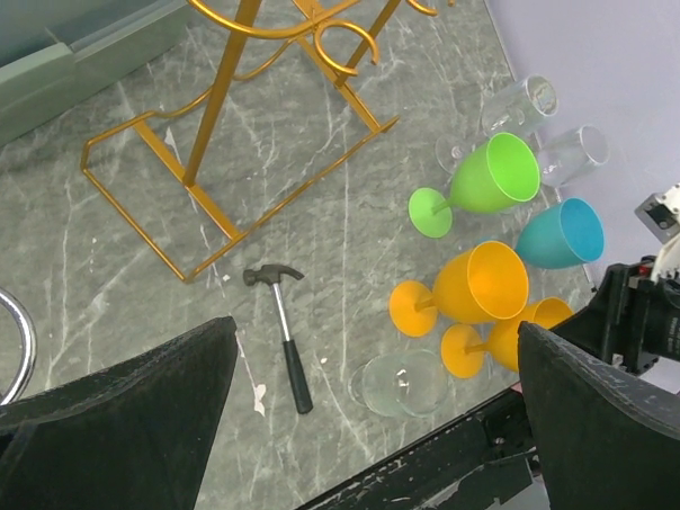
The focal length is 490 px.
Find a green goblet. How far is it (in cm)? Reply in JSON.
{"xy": [500, 190], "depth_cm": 53.8}
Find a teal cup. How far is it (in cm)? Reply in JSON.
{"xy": [560, 242], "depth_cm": 58.7}
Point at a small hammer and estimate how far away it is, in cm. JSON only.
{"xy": [268, 275], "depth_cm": 53.4}
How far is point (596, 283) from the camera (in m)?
0.890
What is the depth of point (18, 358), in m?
0.415
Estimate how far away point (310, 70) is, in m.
0.640
